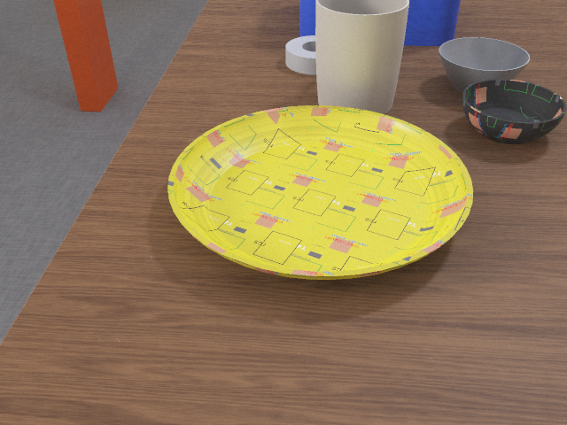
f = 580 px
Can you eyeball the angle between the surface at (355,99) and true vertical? 4°
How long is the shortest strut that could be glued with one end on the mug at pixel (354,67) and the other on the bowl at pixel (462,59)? 5 centimeters
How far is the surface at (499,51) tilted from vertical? 25°
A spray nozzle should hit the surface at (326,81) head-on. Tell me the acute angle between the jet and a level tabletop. 4°
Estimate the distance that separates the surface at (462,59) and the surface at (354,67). 17 centimeters
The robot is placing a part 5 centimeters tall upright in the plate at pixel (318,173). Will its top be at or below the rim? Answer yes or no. no
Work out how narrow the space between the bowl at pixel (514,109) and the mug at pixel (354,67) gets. 6 centimeters
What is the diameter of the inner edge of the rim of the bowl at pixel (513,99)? 8 centimeters
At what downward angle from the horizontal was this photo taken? 37°
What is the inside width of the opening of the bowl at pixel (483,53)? 9 centimeters
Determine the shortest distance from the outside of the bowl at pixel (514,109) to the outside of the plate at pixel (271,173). 5 centimeters
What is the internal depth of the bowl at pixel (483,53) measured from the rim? 3 centimeters
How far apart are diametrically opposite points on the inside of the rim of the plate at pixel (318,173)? 21 centimeters
